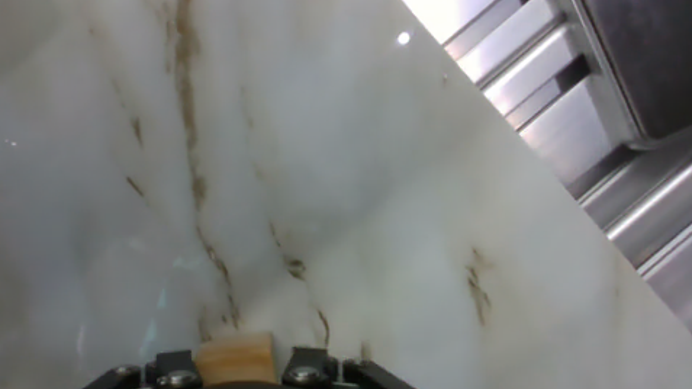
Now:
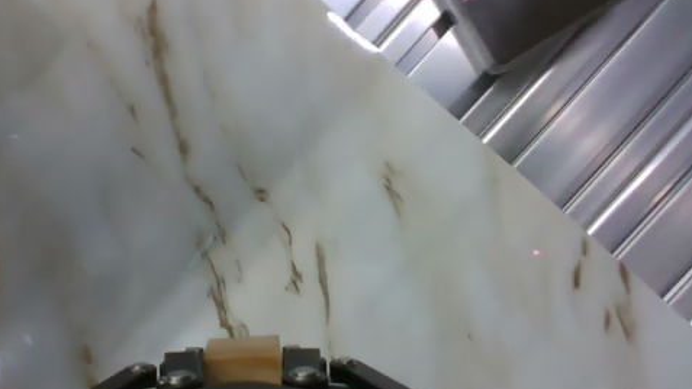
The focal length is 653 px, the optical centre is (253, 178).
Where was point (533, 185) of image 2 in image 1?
[667, 306]
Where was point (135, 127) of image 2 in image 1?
[137, 150]
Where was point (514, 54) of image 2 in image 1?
[673, 127]
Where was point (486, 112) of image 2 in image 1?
[618, 198]
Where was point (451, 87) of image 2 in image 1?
[575, 158]
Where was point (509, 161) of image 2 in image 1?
[640, 269]
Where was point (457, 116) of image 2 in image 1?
[578, 198]
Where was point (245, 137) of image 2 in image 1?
[286, 185]
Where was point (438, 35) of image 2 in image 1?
[566, 86]
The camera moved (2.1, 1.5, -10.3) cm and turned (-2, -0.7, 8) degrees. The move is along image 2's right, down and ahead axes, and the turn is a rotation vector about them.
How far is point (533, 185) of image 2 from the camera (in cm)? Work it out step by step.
Same point in image 1: (667, 306)
Lens distortion: small
Corrected for the turn = (667, 306) rotated by (2, 0.7, -8) degrees = (689, 224)
Disparity in x = 689 - 533 = 156 px
Pixels from centre = 689 - 253 = 436 px
Depth = (focal length · move right - pixels from centre · move ahead) / disparity = (653 · 2.1 - 436 · (-10.3)) / 156 = (1371.3 - (-4490.8)) / 156 = 5862.1 / 156 = 37.6 cm
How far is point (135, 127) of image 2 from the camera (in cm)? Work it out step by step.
Same point in image 1: (137, 150)
Lens distortion: small
Corrected for the turn = (137, 150) rotated by (2, 0.7, -8) degrees = (141, 143)
Disparity in y = 143 - 127 = 16 px
Pixels from centre = 143 - 178 = -35 px
Depth = (focal length · move down - pixels from centre · move ahead) / disparity = (653 · 1.5 - (-35) · (-10.3)) / 16 = (979.5 - 360.5) / 16 = 619 / 16 = 38.7 cm
